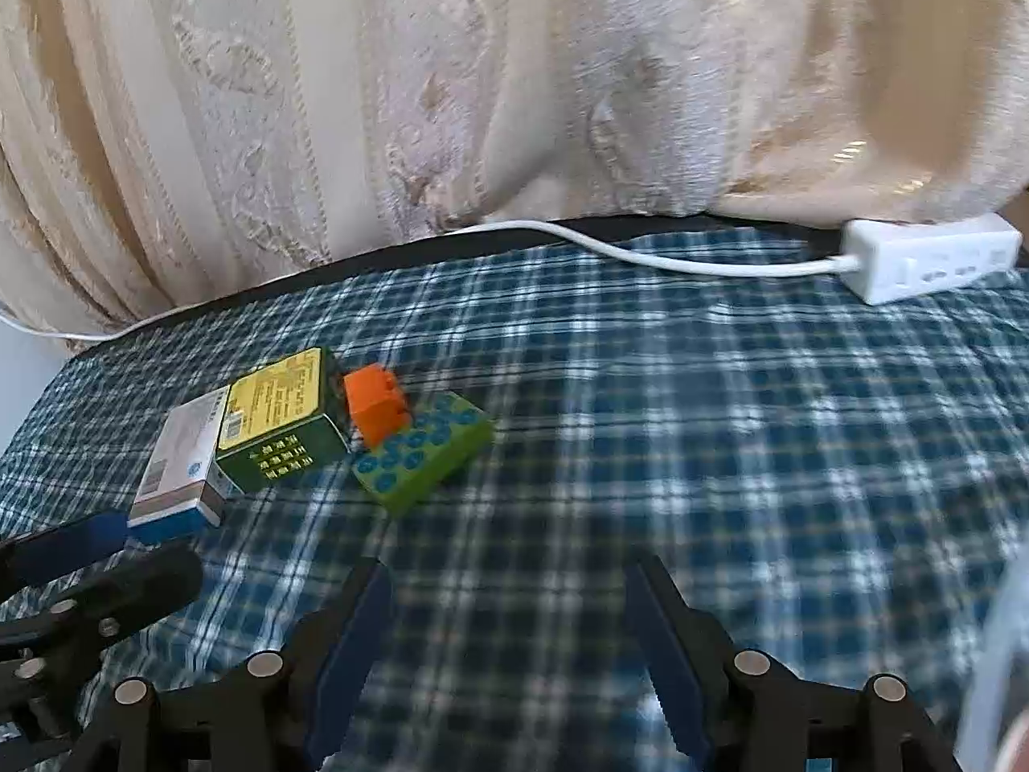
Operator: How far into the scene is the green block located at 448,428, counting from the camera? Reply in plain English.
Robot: The z-distance from the camera to the green block located at 448,428 is 21.7 centimeters.
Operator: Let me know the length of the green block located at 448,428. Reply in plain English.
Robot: In the real world, the longest dimension of the green block located at 448,428 is about 6.0 centimeters.
